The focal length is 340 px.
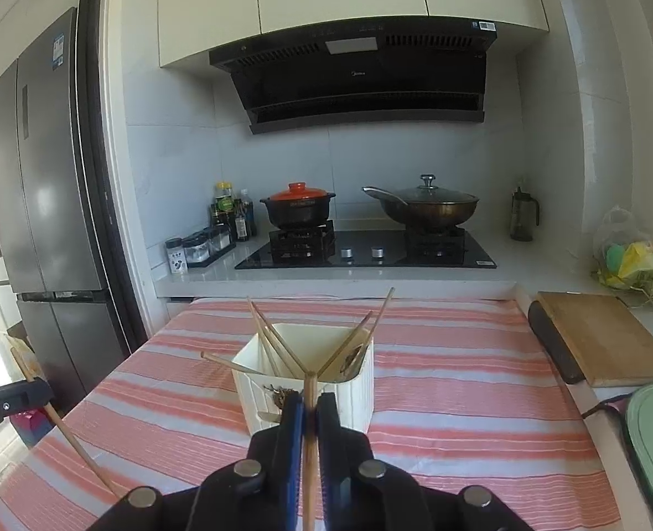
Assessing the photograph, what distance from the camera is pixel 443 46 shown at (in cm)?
88.8

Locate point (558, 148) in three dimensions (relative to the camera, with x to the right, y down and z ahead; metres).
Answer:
(0.717, -0.389, 0.834)

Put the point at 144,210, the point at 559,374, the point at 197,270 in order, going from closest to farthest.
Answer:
the point at 559,374, the point at 144,210, the point at 197,270

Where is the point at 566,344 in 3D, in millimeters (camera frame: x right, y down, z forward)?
(409, 116, 460)

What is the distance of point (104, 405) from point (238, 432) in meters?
0.28

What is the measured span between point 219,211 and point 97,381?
88.7 cm

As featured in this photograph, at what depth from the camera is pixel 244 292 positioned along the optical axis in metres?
0.90

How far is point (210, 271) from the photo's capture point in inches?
39.71

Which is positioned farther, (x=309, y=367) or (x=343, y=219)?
(x=343, y=219)

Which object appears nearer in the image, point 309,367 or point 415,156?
point 309,367

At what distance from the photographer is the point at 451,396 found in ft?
1.53

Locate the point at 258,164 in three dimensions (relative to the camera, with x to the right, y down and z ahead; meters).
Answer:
(-0.279, -0.432, 1.375)

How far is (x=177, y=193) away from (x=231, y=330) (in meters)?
0.63

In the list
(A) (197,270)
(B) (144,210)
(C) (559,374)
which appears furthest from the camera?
(A) (197,270)

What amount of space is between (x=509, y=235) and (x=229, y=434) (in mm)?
1200

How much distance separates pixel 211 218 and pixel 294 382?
43.41 inches

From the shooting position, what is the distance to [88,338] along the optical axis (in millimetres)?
1055

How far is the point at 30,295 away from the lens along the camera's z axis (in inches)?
43.39

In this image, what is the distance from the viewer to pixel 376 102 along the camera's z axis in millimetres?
1135

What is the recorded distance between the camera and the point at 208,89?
1.26m

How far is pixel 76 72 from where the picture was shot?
0.70m

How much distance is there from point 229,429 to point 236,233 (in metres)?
1.01

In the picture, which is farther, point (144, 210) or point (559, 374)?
point (144, 210)
